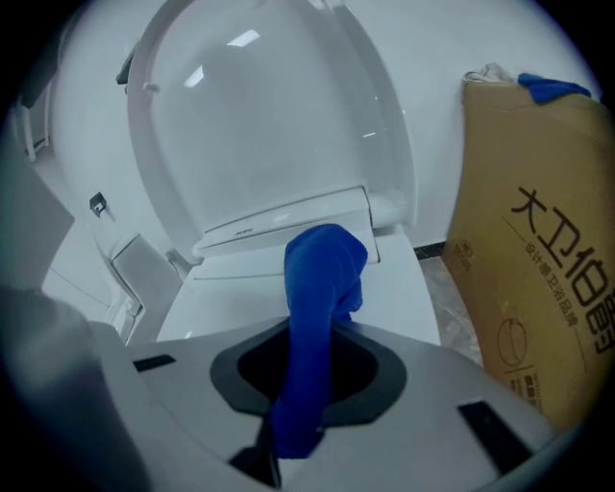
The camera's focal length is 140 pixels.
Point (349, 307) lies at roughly 10.6 cm from the camera.
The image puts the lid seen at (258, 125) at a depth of 14.4 cm.
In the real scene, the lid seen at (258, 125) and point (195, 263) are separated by 28.6 cm, point to point.
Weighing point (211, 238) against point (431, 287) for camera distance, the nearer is point (211, 238).
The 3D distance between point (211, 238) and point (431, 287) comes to 72.4 cm.
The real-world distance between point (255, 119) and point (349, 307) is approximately 23.1 cm.
